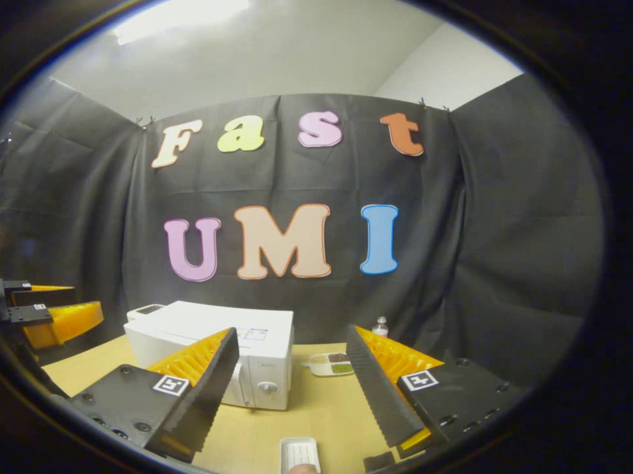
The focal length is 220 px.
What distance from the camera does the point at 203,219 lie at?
79.9cm

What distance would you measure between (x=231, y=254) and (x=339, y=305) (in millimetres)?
507

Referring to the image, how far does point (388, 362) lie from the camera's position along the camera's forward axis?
0.319 feet

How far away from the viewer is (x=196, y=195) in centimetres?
80.9

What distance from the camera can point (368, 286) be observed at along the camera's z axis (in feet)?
2.736

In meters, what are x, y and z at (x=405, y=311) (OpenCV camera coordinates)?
(0.414, 0.375, 0.841)

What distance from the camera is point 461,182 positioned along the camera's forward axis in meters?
0.840

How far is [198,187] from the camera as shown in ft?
2.665

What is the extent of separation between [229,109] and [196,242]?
2.688 ft

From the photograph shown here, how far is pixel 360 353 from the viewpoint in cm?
11.9

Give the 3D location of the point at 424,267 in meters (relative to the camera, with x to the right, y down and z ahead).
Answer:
(0.482, 0.149, 0.835)

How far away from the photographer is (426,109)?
86.5cm

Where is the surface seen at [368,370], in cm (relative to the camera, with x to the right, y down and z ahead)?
(3.4, 8.9, 9.8)

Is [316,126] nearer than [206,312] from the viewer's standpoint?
No

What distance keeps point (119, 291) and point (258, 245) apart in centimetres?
82.3

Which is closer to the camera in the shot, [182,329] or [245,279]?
[182,329]

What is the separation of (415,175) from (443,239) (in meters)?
0.355

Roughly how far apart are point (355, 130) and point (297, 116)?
28.7 cm

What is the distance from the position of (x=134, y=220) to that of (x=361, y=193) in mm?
1107

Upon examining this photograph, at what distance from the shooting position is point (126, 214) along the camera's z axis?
74.9 centimetres

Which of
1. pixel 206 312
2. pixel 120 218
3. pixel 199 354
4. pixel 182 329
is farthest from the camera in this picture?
pixel 120 218

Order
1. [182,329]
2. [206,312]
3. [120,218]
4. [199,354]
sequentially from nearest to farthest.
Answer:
1. [199,354]
2. [182,329]
3. [206,312]
4. [120,218]

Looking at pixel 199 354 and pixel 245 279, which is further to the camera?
pixel 245 279
